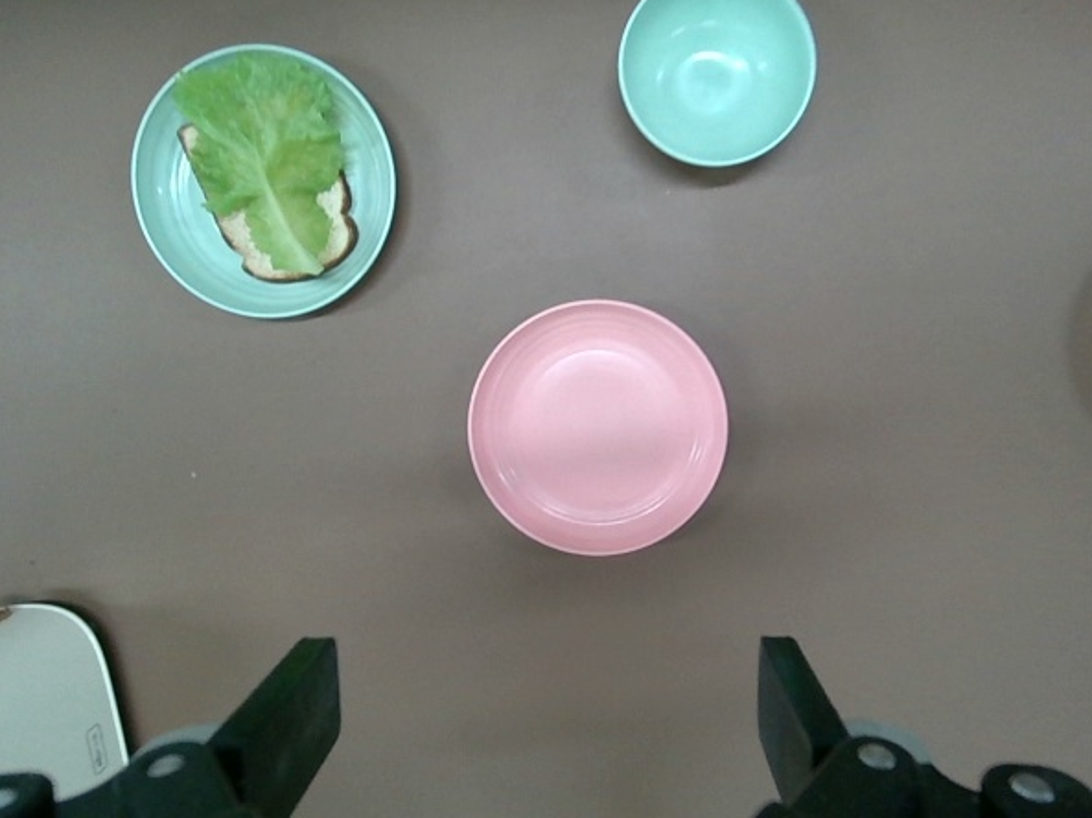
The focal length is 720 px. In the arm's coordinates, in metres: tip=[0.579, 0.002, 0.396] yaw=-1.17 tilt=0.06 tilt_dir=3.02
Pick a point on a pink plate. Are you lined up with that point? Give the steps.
Pink plate: pixel (599, 417)
Going straight down, the gripper lands at: (598, 389)
Gap right in the picture ~ 0.000 m
Gap up in the picture ~ -0.022 m
Picture right, in the arm's axes = (cos(yaw), sin(yaw)) = (cos(-1.17), sin(-1.17)) = (0.390, -0.921)
Picture up, in the arm's axes = (-sin(yaw), cos(yaw)) = (0.921, 0.390)
Move = gap right * picture right + gap up * picture up = 0.000 * (0.390, -0.921) + (-0.022) * (0.921, 0.390) = (-0.020, -0.009) m
Target = tip + move = (0.579, 0.002) + (-0.020, -0.009) = (0.559, -0.007) m
Length of the move = sqrt((-0.020)**2 + (-0.009)**2) = 0.022 m
Lined up (within 0.02 m)? 0.022 >= 0.02, so no
